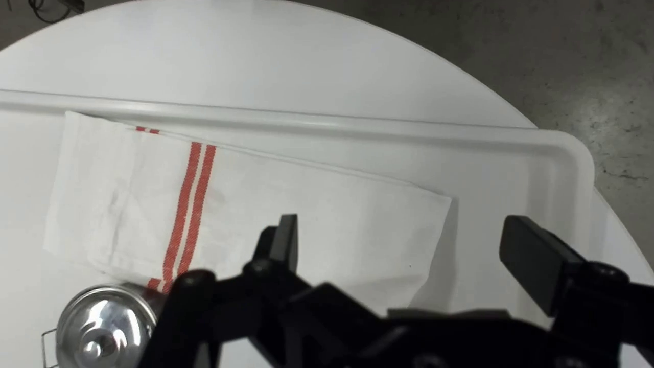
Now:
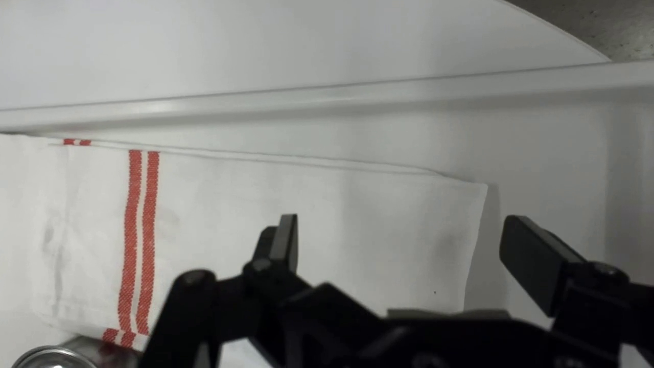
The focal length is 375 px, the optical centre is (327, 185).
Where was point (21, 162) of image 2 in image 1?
[97, 140]
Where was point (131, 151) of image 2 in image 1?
[193, 143]
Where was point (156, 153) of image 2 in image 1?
[214, 147]
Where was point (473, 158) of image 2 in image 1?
[444, 179]
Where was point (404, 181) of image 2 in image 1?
[396, 189]
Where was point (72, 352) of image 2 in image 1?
[125, 291]
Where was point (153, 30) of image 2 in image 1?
[223, 56]
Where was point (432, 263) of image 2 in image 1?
[408, 249]
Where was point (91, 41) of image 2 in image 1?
[171, 56]
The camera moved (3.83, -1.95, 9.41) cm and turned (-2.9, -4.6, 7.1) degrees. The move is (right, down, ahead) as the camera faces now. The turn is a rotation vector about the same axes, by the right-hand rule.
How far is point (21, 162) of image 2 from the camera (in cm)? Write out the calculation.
Same point in image 1: (97, 140)
Lens distortion: small
Without the rotation = (97, 140) rotated by (2.9, 4.6, -7.1) degrees = (131, 149)
Disparity in x = 131 - 21 = 110 px
Pixels from centre = 131 - 327 = -196 px
Depth = (focal length × move right - pixels from centre × move ahead) / disparity = (375 × 3.83 - (-196) × 9.41) / 110 = (1436.25 - (-1844.36)) / 110 = 3280.61 / 110 = 29.8 cm
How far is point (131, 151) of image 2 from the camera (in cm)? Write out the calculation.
Same point in image 1: (193, 143)
Lens distortion: small
Without the rotation = (193, 143) rotated by (2.9, 4.6, -7.1) degrees = (220, 140)
Disparity in x = 220 - 131 = 89 px
Pixels from centre = 220 - 327 = -107 px
Depth = (focal length × move right - pixels from centre × move ahead) / disparity = (375 × 3.83 - (-107) × 9.41) / 89 = (1436.25 - (-1006.87)) / 89 = 2443.12 / 89 = 27.5 cm
